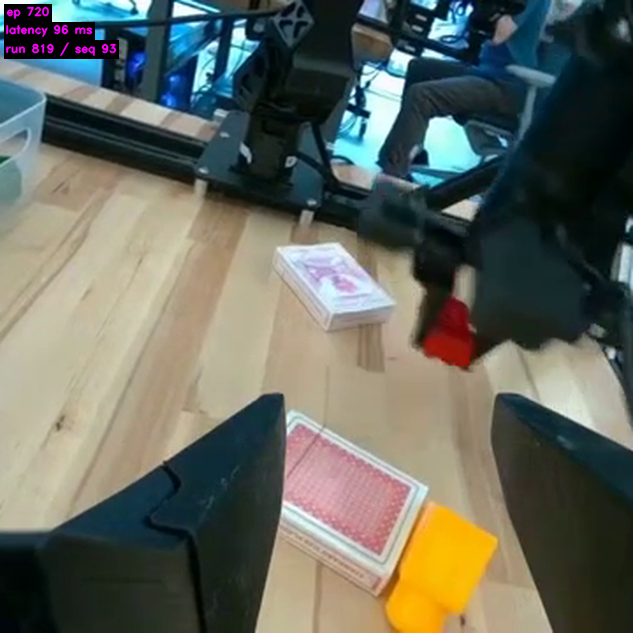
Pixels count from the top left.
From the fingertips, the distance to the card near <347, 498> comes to eight inches.
